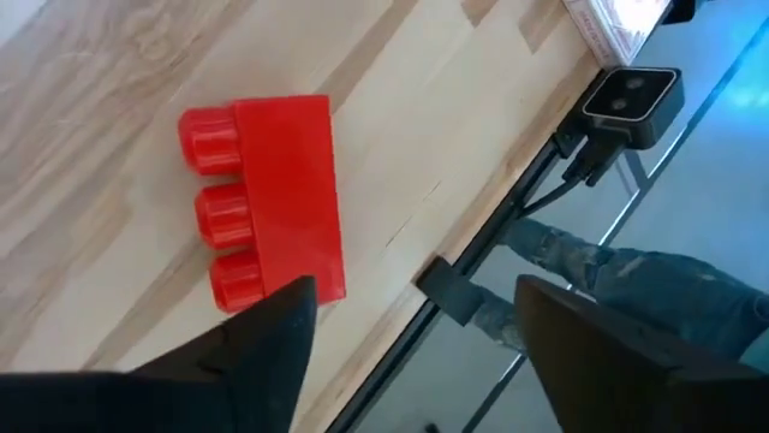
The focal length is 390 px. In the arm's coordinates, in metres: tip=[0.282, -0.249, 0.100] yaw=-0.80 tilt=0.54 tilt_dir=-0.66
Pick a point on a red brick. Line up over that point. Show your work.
Red brick: at (278, 194)
Where the gripper would land: (322, 222)
Error right in the picture ~ -0.019 m
Error up in the picture ~ 0.015 m
Picture right, in the arm's axes = (cos(yaw), sin(yaw)) = (cos(-0.80), sin(-0.80)) = (0.697, -0.717)
Picture up, in the arm's axes = (-sin(yaw), cos(yaw)) = (0.717, 0.697)
Move = error right * picture right + error up * picture up = -0.019 * (0.697, -0.717) + 0.015 * (0.717, 0.697) = (-0.002, 0.024) m
New position = tip + move = (0.282, -0.249) + (-0.002, 0.024) = (0.280, -0.225) m
Distance to move = sqrt((-0.002)**2 + 0.024**2) = 0.024 m
Lined up to begin with (within 0.02 m)? 0.024 >= 0.02, so no
